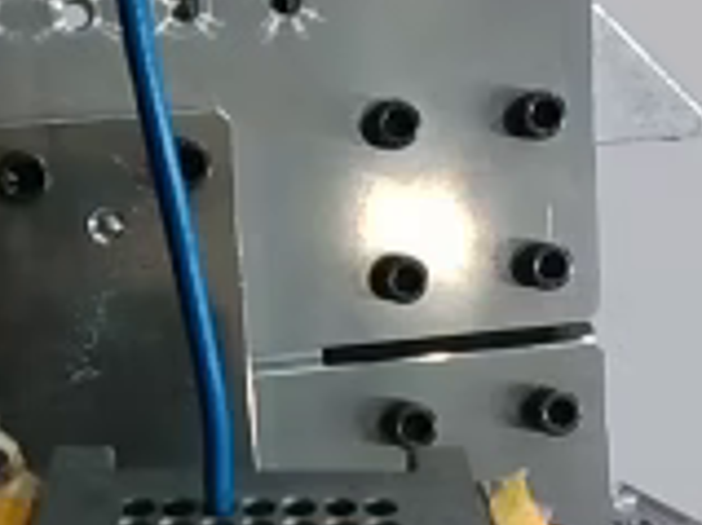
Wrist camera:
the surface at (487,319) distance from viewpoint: 0.272m
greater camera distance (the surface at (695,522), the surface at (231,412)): the surface at (695,522)
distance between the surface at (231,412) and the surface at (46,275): 0.045m
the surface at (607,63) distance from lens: 0.289m
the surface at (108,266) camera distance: 0.248m
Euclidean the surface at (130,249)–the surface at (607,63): 0.111m
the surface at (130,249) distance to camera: 0.249m
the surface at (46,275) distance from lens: 0.245m
